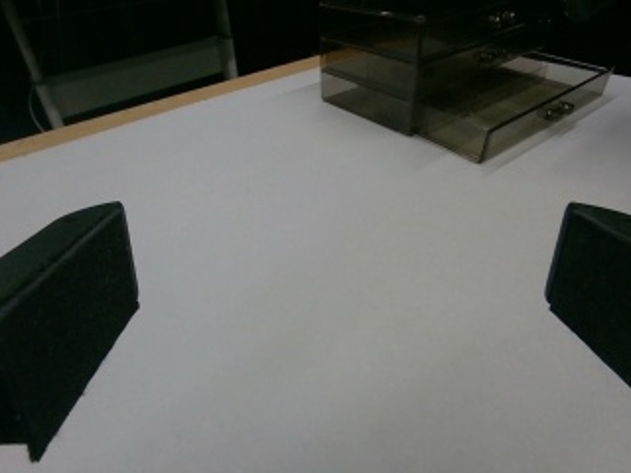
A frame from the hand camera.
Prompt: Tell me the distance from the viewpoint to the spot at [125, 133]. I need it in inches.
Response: 17.6in

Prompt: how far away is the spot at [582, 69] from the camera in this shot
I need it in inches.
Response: 18.2in

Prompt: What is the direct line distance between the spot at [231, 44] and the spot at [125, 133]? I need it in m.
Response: 1.498m

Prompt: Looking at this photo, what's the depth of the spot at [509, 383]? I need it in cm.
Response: 20.5cm

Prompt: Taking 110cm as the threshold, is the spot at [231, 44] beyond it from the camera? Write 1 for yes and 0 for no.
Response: 1

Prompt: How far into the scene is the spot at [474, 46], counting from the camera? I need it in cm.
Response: 40.9cm

